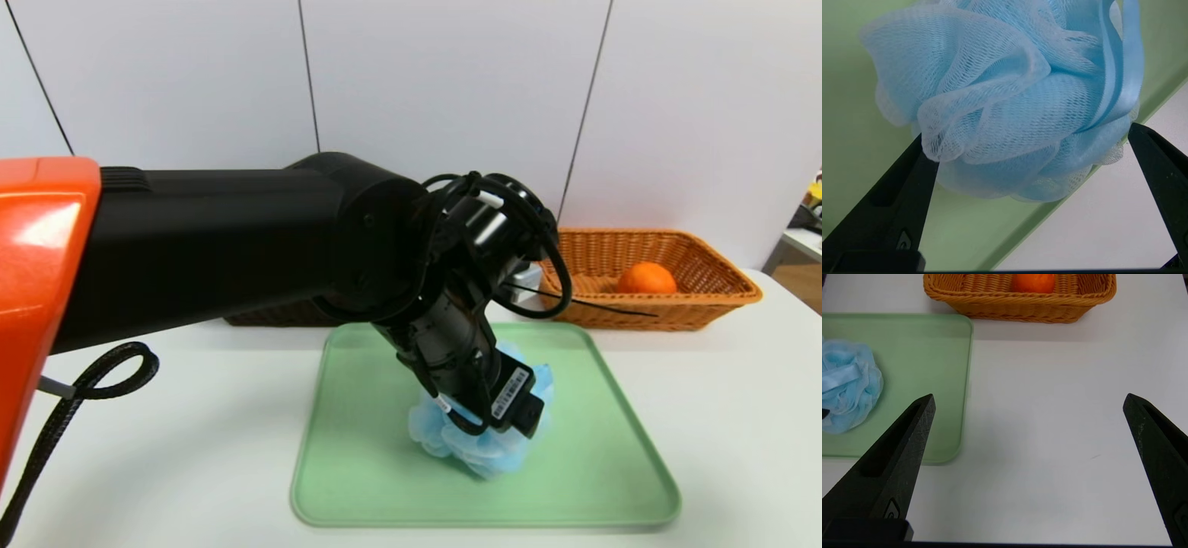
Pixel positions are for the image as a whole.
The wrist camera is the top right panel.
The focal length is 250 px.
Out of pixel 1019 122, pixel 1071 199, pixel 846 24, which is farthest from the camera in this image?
pixel 1071 199

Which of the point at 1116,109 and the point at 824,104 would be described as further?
the point at 824,104

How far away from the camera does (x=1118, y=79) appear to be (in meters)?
0.084

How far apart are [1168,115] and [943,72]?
0.667ft

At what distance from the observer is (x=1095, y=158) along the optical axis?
102mm

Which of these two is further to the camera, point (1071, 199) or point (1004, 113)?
point (1071, 199)

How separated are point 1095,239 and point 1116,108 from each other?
0.619 ft

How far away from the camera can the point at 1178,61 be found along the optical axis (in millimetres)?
197

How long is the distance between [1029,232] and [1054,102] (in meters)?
0.173

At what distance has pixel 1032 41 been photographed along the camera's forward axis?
0.086 metres

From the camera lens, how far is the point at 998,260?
0.756 ft

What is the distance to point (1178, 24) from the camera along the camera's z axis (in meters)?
0.191

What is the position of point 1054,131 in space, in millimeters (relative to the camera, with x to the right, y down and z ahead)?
(17, -2, 86)

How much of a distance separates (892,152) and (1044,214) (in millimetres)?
141

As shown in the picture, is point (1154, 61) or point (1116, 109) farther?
point (1154, 61)

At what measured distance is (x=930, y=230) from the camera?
22.3cm

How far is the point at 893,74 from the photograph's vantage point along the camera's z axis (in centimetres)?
9.3

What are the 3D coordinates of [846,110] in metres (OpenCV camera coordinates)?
(-0.123, -0.021, 0.199)

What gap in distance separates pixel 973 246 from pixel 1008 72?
0.626 ft

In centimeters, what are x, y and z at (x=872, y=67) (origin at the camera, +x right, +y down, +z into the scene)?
(-10.0, -5.3, 19.3)

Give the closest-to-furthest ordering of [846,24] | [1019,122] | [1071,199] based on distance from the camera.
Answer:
1. [1019,122]
2. [846,24]
3. [1071,199]

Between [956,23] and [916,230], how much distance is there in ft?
0.236

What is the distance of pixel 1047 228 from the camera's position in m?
0.228
